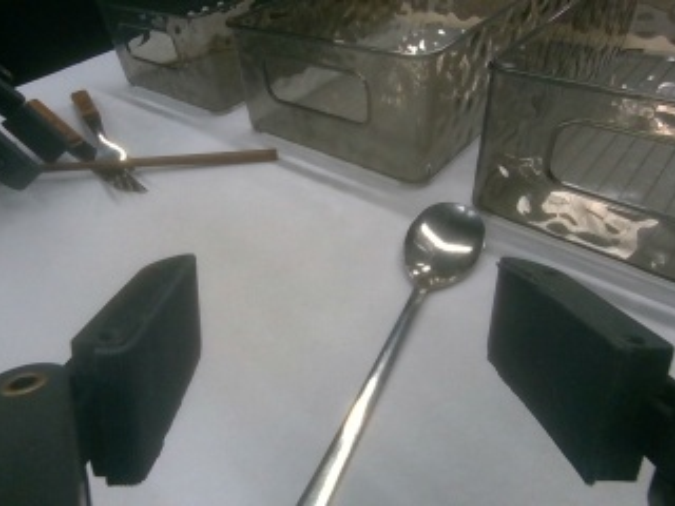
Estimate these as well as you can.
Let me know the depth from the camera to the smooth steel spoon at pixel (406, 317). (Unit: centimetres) About 20.3 cm
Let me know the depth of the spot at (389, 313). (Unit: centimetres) About 20.6 cm
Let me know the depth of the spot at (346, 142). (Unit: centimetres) About 28.4 cm
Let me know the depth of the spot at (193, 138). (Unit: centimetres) About 34.3 cm
